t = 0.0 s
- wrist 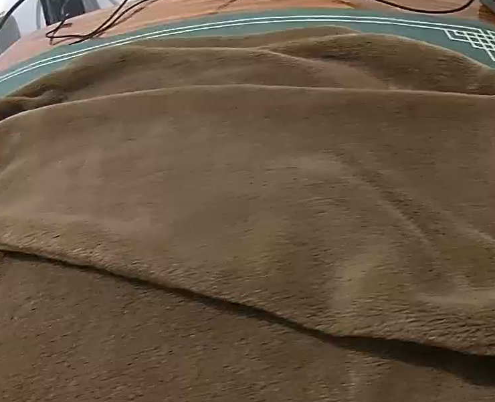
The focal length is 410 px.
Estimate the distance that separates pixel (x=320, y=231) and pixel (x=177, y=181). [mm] 79 millimeters
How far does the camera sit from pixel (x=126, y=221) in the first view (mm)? 193 millimeters
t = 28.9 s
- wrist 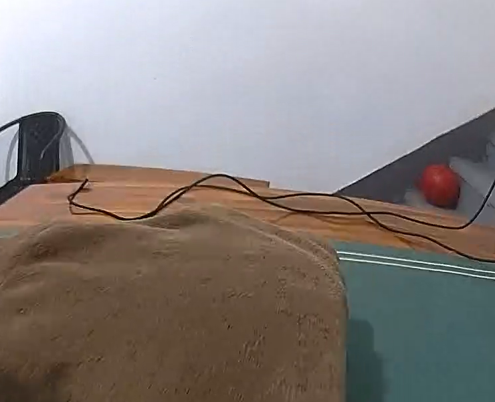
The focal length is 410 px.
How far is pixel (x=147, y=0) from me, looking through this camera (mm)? 1735 millimeters
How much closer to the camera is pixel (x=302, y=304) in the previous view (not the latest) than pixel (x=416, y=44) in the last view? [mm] 1581 millimeters
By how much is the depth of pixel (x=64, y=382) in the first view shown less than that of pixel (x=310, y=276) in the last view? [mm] 56 millimeters
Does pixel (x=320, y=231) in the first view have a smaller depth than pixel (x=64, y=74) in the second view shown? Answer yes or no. Yes
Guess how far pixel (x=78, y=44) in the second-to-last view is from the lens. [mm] 528 millimeters
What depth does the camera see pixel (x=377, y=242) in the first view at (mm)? 158 millimeters
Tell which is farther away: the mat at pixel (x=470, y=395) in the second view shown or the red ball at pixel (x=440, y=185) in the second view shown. The red ball
